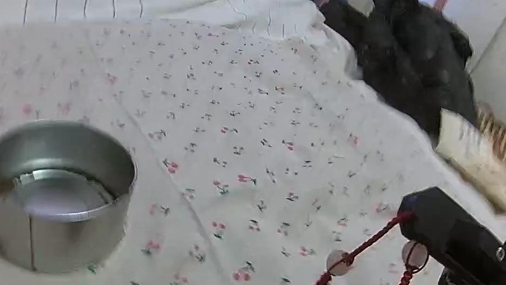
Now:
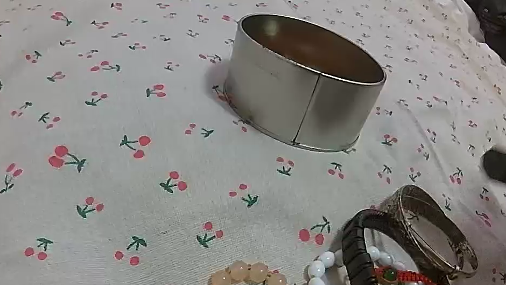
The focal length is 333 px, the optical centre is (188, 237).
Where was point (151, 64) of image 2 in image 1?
out of view
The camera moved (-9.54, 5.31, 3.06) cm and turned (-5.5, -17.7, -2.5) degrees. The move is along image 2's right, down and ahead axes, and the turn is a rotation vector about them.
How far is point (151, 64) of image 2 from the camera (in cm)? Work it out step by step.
In image 1: out of view, so can't triangulate
Depth ~ 19.7 cm
